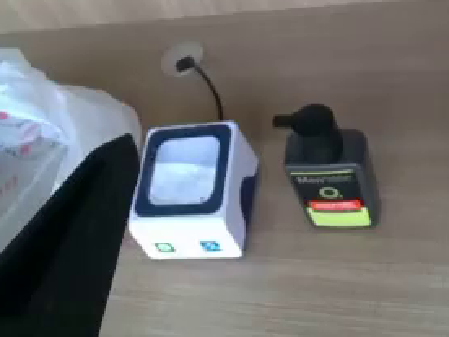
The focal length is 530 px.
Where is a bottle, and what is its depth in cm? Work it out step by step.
Location: (327, 152)
Endpoints: (289, 178), (368, 158)
Apparent size = sqrt((368 - 289)**2 + (178 - 158)**2) = 81 px
Physical size ~ 6.3 cm
Distance from the camera = focal length * physical size / apparent size = 530 * 6.3 / 81 = 41.2 cm
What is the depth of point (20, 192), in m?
0.579
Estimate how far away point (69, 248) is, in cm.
8.7
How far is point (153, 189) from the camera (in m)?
0.480
